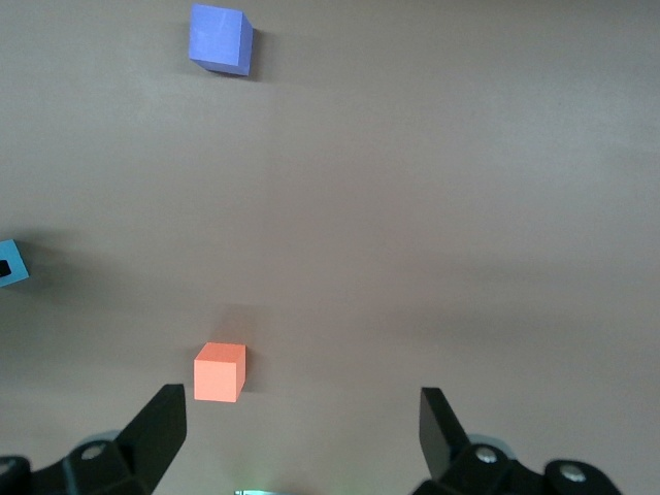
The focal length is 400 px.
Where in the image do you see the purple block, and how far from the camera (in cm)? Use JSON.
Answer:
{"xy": [219, 37], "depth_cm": 46.4}

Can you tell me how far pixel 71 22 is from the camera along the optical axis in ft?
1.70

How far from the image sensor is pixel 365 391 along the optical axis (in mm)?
633

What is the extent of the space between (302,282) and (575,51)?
48.5cm

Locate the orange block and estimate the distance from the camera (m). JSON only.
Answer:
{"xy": [219, 370], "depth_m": 0.562}

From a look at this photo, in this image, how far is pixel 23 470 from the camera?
0.12 meters

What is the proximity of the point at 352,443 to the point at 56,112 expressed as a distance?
66.3 cm

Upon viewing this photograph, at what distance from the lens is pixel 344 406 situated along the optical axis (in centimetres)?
63.9

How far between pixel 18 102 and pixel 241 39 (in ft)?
1.09

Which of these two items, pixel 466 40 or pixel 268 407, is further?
pixel 268 407

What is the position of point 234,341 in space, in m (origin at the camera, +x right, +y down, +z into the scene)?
(-0.151, 0.143, 0.615)

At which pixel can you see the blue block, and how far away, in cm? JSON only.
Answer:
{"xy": [11, 262], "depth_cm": 57.6}

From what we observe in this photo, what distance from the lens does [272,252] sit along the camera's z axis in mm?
584

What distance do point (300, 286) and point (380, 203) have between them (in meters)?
0.17

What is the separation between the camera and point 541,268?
58.7cm

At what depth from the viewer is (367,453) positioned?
0.66m

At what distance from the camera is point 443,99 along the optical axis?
53.6 centimetres

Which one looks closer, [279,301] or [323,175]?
[323,175]

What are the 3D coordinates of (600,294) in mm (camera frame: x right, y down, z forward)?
(403, 68, 595)
